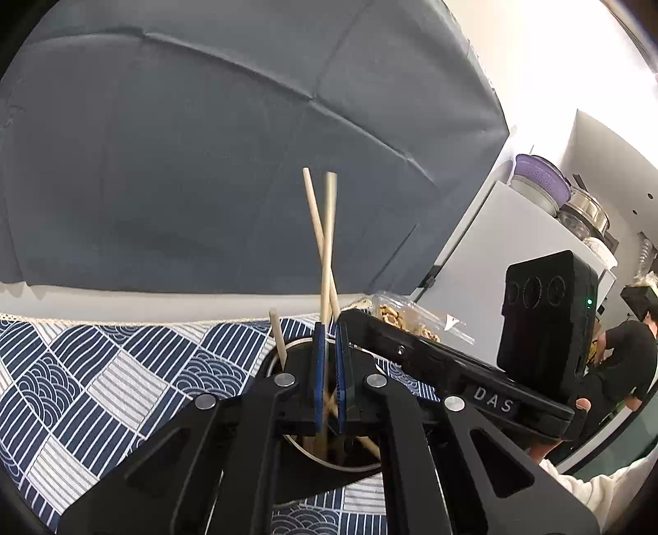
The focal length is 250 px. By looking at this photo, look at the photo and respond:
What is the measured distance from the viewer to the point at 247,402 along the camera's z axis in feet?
0.213

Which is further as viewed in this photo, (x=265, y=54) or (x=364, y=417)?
(x=265, y=54)

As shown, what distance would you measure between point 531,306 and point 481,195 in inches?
27.04

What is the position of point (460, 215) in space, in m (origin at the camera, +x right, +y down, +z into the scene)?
(0.378, -0.150, 0.639)

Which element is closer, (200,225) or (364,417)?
(364,417)

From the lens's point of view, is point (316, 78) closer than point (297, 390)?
No

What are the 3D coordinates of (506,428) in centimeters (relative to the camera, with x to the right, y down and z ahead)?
(7.2, 6.4, 6.7)

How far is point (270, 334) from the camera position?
36.8cm

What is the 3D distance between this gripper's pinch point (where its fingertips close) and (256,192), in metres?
0.228

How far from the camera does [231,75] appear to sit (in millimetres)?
187

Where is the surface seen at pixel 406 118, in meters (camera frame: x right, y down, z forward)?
(0.124, -0.235, 0.337)

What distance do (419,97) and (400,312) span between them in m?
0.446

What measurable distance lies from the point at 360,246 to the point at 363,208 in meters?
0.087

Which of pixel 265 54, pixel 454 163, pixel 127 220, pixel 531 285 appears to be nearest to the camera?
pixel 531 285

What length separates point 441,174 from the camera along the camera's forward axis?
47.4cm

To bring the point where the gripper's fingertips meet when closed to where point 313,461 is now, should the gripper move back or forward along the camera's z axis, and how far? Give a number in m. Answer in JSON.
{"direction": "back", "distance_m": 0.034}

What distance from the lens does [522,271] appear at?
14.7cm

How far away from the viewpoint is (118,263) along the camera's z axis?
0.239 m

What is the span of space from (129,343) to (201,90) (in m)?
0.291

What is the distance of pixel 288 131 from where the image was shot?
26.5 cm

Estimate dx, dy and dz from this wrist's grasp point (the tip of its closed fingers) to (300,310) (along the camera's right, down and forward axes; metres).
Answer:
(-0.050, 0.044, 0.335)

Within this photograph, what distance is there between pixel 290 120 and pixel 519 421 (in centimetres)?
32.5

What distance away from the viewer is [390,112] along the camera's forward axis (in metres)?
0.315

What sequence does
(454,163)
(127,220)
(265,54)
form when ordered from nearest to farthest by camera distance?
(265,54) → (127,220) → (454,163)

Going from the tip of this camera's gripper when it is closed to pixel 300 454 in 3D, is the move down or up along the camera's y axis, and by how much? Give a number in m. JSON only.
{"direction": "down", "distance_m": 0.055}

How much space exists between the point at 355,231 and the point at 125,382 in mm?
417

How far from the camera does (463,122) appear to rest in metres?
0.409
